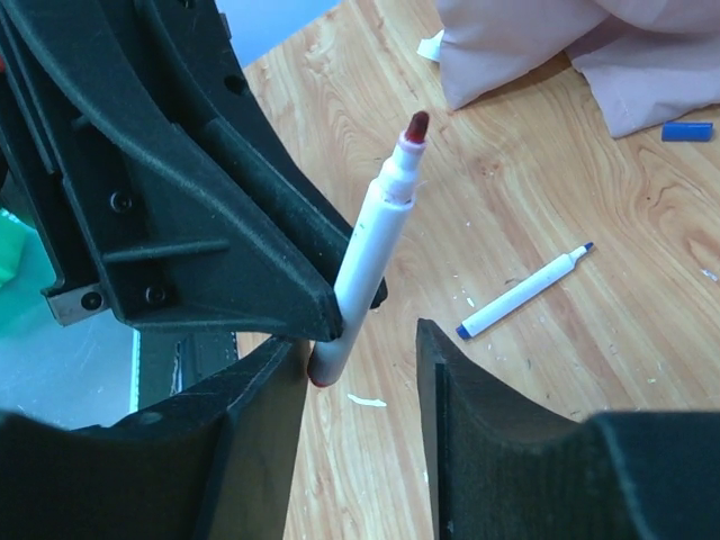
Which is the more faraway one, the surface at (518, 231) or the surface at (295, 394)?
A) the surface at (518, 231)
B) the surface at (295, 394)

A

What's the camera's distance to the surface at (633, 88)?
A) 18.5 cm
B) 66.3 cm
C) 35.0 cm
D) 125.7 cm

C

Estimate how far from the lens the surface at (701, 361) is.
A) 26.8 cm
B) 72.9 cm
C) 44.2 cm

A

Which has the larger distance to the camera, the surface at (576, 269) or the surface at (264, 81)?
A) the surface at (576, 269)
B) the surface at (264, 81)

B

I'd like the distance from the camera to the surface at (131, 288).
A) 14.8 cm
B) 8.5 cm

A

